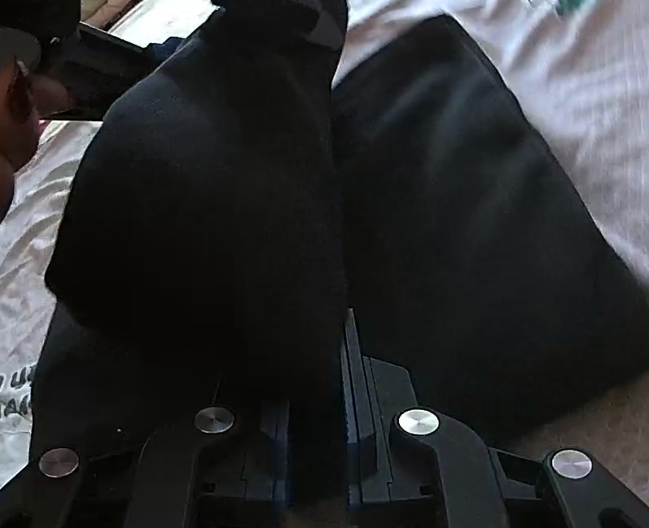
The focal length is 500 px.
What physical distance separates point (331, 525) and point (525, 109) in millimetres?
171

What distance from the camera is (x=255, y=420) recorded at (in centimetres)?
8.6

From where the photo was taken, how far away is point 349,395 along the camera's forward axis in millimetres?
90

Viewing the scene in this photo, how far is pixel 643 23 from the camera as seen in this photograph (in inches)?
7.13

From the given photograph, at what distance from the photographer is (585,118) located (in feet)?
0.550

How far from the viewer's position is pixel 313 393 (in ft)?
0.316

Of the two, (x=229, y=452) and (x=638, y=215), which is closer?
(x=229, y=452)

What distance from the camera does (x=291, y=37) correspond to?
15.3 cm

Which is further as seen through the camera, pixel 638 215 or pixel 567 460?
pixel 638 215

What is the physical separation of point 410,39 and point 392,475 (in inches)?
8.89

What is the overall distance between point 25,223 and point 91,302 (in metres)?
0.535

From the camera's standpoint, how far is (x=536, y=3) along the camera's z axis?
0.235 meters

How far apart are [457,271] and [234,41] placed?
96mm

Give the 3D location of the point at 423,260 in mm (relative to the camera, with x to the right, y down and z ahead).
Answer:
(31, -1, 154)

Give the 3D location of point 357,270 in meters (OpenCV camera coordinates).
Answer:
(0.011, 0.002, 0.167)

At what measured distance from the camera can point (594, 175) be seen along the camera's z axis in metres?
0.149

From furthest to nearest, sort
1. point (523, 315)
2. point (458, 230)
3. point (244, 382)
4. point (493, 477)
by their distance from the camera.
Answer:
1. point (458, 230)
2. point (523, 315)
3. point (244, 382)
4. point (493, 477)

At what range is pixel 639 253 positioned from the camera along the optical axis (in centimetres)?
11.7

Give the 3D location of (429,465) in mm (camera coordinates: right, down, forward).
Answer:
(16, 32, 73)

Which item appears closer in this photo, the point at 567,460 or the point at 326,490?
the point at 567,460

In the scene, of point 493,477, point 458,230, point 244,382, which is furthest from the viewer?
point 458,230

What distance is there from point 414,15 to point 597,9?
0.137 m

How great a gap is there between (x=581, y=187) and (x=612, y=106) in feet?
0.151
